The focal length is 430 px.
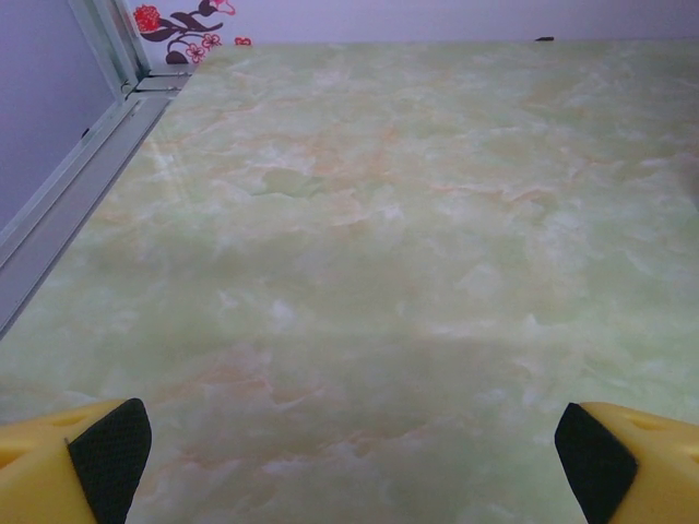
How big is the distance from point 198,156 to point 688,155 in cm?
31.9

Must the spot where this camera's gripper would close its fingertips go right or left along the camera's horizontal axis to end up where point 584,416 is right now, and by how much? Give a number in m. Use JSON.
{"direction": "right", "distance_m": 0.046}

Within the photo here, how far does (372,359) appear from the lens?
0.610ft

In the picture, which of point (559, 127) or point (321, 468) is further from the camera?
point (559, 127)

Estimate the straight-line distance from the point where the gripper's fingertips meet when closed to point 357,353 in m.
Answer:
0.094

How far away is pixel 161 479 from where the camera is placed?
0.157 m

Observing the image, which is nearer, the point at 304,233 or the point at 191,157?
the point at 304,233

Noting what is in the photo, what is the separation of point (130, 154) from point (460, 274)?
27.1 cm

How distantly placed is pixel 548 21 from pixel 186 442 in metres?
0.431

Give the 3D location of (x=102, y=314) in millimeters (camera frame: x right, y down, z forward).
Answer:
(-121, 26, 209)

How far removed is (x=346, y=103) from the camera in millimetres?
333

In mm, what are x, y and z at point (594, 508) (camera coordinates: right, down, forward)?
(47, 48, 82)

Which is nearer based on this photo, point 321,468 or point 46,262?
point 321,468

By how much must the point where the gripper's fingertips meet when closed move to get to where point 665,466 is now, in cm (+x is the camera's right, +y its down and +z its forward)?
(4.6, 0.1, -3.1)

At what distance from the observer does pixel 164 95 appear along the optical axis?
0.395m

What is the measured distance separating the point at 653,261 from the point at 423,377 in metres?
0.136

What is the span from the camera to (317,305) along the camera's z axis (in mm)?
206

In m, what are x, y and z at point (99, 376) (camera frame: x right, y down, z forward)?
(-0.110, 0.050, 0.187)

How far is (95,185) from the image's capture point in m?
0.310

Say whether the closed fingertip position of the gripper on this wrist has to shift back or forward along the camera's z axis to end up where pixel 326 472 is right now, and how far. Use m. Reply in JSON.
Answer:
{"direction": "forward", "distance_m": 0.061}

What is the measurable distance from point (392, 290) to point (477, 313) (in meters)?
0.041

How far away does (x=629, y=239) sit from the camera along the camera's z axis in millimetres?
224

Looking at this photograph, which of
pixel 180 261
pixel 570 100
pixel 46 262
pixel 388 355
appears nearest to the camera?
pixel 388 355

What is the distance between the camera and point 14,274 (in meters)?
0.255

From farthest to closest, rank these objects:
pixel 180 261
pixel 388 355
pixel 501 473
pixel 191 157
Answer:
pixel 191 157 → pixel 180 261 → pixel 388 355 → pixel 501 473

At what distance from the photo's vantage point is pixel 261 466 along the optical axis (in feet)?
0.521
